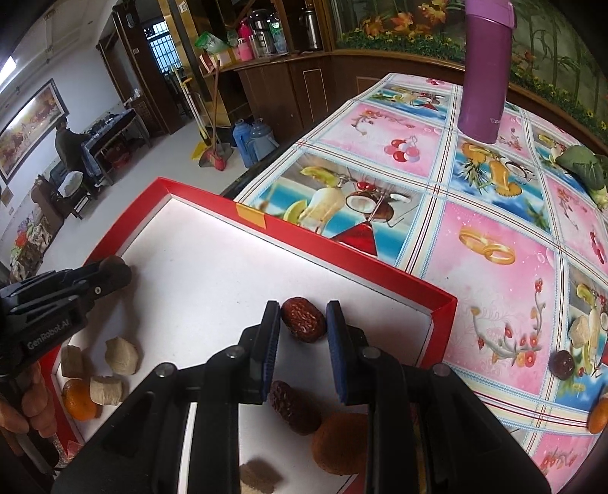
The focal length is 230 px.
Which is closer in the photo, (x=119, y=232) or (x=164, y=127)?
(x=119, y=232)

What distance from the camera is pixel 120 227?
0.174 m

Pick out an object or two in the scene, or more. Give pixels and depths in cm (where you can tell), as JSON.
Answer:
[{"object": "red tray", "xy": [443, 304], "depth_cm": 10.5}, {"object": "orange-brown fruit", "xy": [340, 443], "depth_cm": 6.9}, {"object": "dark fruit", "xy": [562, 365]}, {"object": "patterned tablecloth", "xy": [494, 212], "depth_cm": 15.2}, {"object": "wrinkled red date", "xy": [304, 319], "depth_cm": 11.5}]

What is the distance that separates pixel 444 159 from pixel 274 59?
1287 mm

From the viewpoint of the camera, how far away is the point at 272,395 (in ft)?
0.332

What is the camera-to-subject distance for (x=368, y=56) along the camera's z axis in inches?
32.36

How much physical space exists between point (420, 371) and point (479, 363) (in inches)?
2.84

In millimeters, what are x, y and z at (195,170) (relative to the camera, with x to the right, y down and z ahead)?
(-908, -694, 1799)

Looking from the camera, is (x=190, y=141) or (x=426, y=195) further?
(x=190, y=141)

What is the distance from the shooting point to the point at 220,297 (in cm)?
14.3

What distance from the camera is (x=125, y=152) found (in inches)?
101.89

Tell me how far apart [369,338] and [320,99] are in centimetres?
138.6

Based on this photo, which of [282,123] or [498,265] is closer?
[498,265]

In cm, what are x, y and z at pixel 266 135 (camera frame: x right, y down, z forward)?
(-21.6, -71.4, 132.0)

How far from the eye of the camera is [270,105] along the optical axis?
125.8 cm

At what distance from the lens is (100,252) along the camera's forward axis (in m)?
0.161

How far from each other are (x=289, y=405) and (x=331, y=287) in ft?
0.235

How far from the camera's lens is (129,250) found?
183 mm
